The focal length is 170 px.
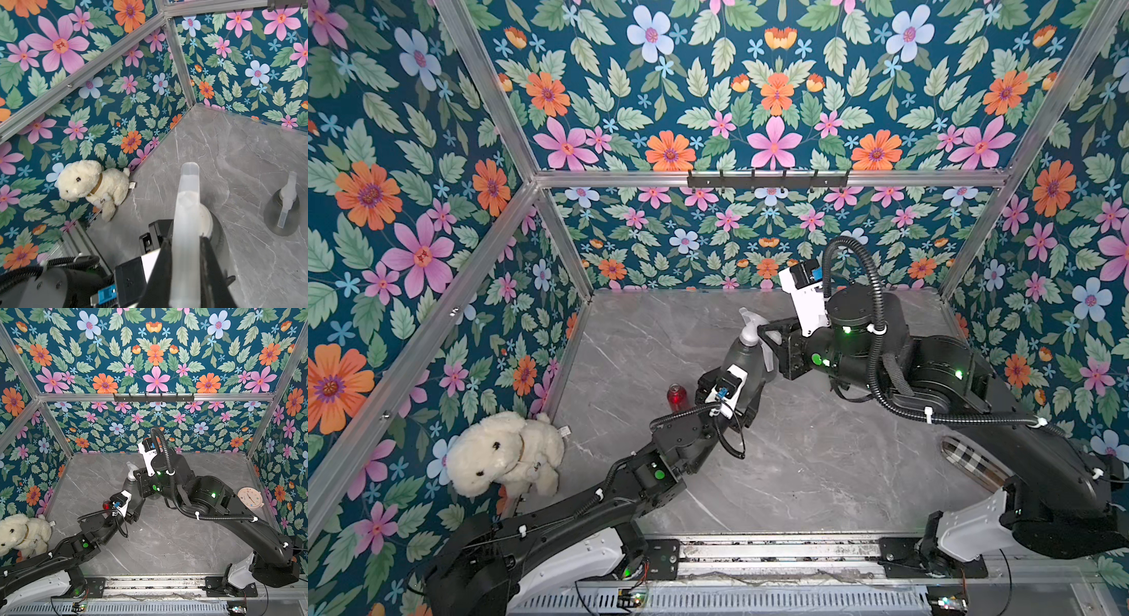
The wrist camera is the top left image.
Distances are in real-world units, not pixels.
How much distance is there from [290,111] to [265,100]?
8.8cm

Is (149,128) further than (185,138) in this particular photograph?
Yes

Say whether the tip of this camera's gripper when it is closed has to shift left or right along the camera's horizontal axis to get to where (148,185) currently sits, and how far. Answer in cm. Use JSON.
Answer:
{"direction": "left", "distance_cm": 2.9}

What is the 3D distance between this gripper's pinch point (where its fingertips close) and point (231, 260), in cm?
42.8

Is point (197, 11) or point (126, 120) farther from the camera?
point (126, 120)

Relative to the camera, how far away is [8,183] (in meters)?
0.567

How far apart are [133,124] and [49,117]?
292mm

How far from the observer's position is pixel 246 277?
1.284 ft

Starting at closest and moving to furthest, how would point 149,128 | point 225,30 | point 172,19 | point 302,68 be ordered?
point 302,68 → point 225,30 → point 172,19 → point 149,128

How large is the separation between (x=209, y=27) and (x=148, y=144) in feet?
1.639

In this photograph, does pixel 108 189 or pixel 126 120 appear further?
pixel 126 120

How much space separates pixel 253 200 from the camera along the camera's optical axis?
0.474m

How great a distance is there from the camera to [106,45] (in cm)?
57.4

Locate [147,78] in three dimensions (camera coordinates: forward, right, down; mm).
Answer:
(715, -21, -290)

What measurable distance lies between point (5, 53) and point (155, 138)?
55.3 cm

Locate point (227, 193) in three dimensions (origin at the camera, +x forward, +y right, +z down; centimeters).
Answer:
(51.5, 23.4, 11.7)

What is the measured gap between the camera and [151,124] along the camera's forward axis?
811 mm

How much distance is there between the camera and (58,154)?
615 millimetres

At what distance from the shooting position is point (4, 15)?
43.5cm

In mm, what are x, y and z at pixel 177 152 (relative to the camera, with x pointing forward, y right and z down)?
(697, 101, -7)

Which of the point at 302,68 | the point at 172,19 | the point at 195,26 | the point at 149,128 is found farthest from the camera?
the point at 149,128

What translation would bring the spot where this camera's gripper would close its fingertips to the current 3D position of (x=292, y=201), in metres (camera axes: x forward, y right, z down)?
(0.187, 0.237, 0.031)

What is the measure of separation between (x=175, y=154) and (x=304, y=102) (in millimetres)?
469

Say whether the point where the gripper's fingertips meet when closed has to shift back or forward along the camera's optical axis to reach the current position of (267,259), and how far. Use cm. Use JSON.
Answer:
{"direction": "forward", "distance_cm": 29.4}

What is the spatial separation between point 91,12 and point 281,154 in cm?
70.5

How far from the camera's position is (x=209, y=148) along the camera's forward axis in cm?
64.2

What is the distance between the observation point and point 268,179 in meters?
0.487
